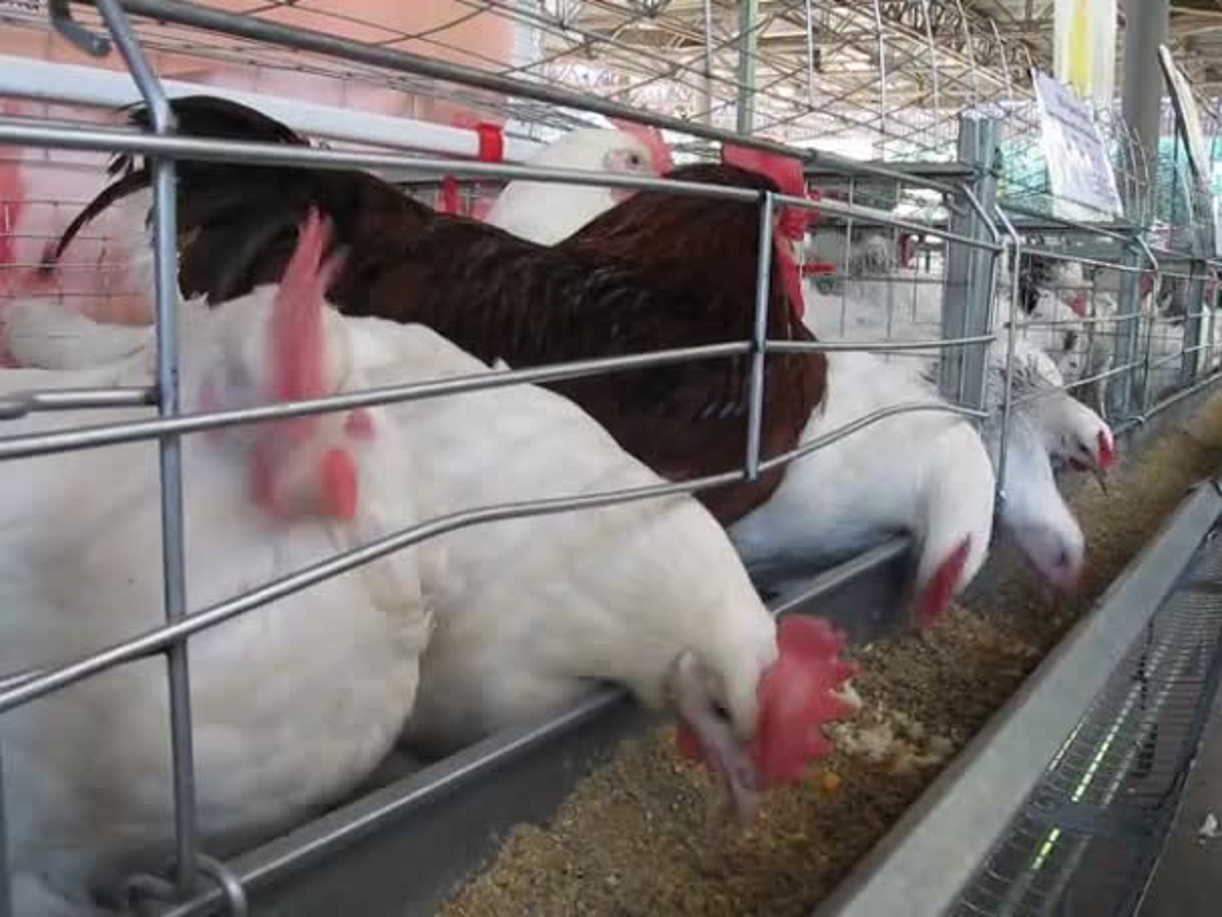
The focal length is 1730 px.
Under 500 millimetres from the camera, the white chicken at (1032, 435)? No
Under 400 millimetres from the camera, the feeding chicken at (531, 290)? No
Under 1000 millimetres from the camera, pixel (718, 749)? Yes
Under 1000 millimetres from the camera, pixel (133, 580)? Yes
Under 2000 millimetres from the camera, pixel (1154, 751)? Yes
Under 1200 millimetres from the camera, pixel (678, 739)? Yes
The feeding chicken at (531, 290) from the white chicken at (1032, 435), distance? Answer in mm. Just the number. 486
